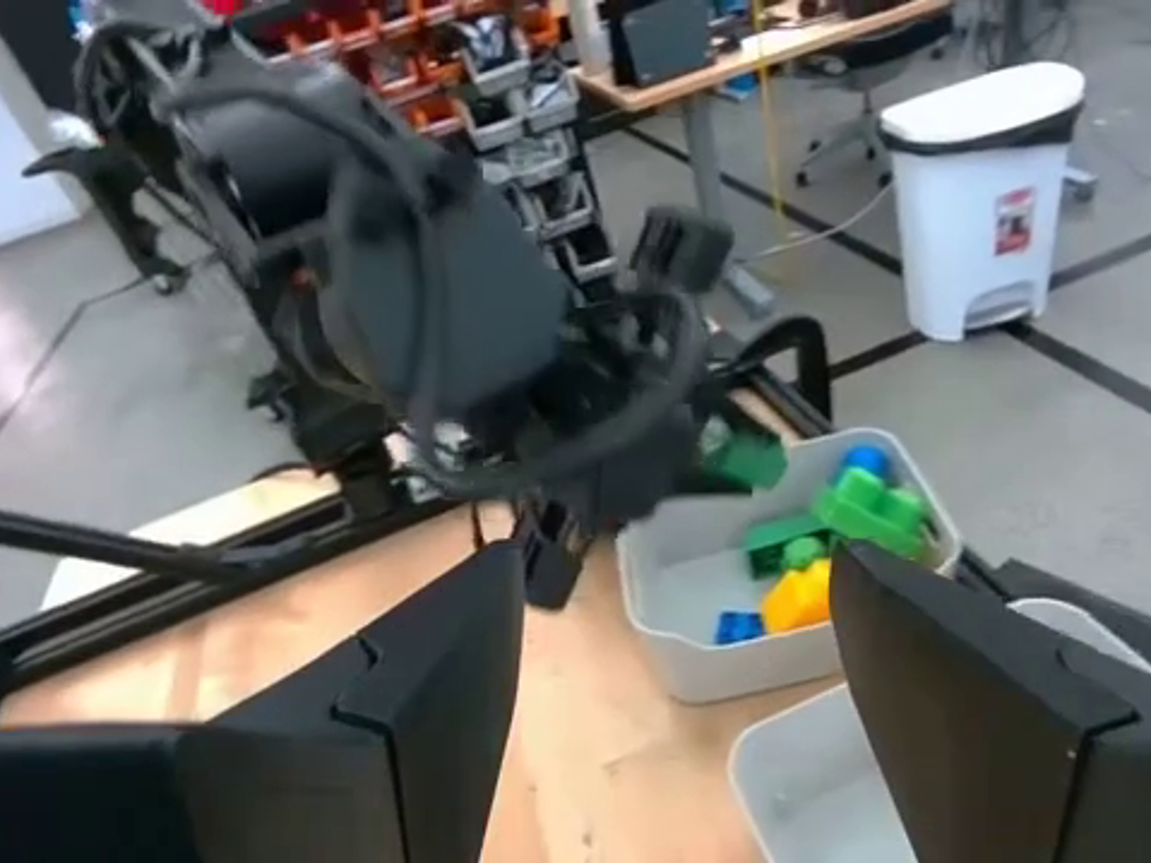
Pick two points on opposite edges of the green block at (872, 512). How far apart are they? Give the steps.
True span ≈ 6.3 cm
Endpoints: (825, 491), (921, 534)
Apparent span = sqrt((921 - 825)^2 + (534 - 491)^2) = 105 px
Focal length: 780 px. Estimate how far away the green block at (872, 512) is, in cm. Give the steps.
Depth = focal length * true span / apparent span = 780 * 6.3 / 105 = 46.8 cm
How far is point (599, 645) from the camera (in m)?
0.55
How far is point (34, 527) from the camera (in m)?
0.60
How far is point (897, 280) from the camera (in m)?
2.50
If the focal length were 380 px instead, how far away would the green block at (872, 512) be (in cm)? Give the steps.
Depth = focal length * true span / apparent span = 380 * 6.3 / 105 = 22.8 cm
